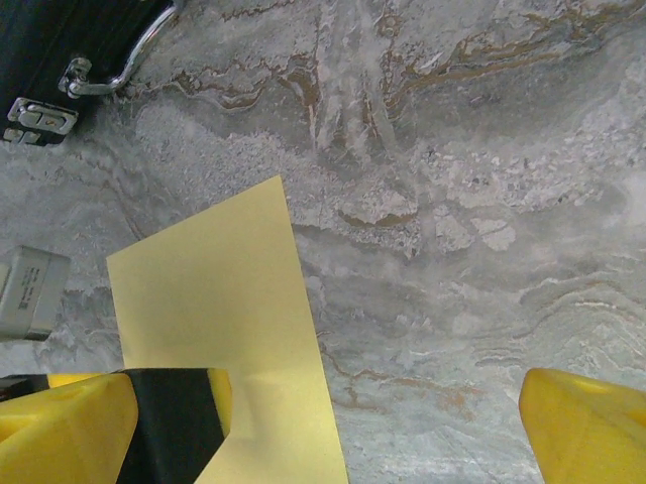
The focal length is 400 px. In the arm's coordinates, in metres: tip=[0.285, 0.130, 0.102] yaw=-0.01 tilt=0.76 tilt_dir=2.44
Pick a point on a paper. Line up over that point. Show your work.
Paper: pixel (209, 292)
Going straight down, the gripper lands at: (451, 327)
Error right in the picture ≈ -0.153 m
Error up in the picture ≈ 0.007 m
Picture right, in the arm's axes = (cos(yaw), sin(yaw)) = (cos(-0.01), sin(-0.01)) = (1.000, -0.010)
Picture up, in the arm's axes = (-sin(yaw), cos(yaw)) = (0.010, 1.000)
Move = error right · picture right + error up · picture up = -0.153 · (1.000, -0.010) + 0.007 · (0.010, 1.000) = (-0.153, 0.009) m
New position = tip + move = (0.285, 0.130) + (-0.153, 0.009) = (0.132, 0.139) m
Distance to move = √((-0.153)² + 0.009²) = 0.153 m
Lined up before the move (within 0.02 m)? 0.153 ≥ 0.02, so no
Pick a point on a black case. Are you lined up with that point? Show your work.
Black case: pixel (64, 45)
Going straight down, the gripper lands at: (451, 327)
Error right in the picture ≈ -0.228 m
Error up in the picture ≈ 0.169 m
Picture right, in the arm's axes = (cos(yaw), sin(yaw)) = (cos(-0.01), sin(-0.01)) = (1.000, -0.010)
Picture up, in the arm's axes = (-sin(yaw), cos(yaw)) = (0.010, 1.000)
Move = error right · picture right + error up · picture up = -0.228 · (1.000, -0.010) + 0.169 · (0.010, 1.000) = (-0.226, 0.171) m
New position = tip + move = (0.285, 0.130) + (-0.226, 0.171) = (0.059, 0.301) m
Distance to move = √((-0.226)² + 0.171²) = 0.283 m
Lined up (within 0.02 m)? 0.283 ≥ 0.02, so no
